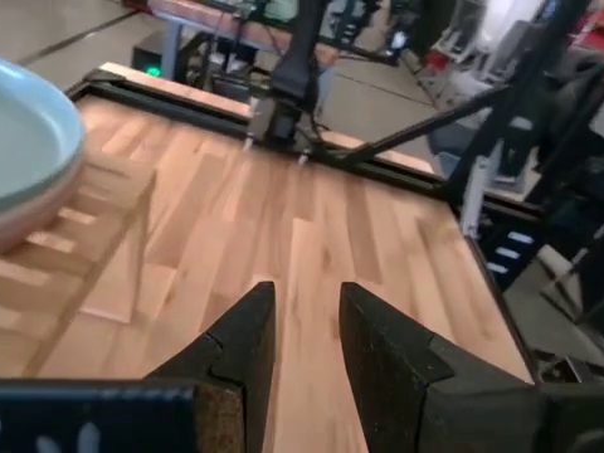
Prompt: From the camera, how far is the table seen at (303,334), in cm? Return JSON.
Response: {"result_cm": 45.2}

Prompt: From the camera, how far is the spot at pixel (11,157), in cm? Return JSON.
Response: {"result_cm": 23.7}

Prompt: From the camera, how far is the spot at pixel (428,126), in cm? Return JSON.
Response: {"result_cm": 76.2}

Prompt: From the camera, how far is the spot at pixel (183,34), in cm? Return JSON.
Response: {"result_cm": 191.7}

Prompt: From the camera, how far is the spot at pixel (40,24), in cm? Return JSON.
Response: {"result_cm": 327.5}

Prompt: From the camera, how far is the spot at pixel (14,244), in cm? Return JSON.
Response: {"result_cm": 20.6}

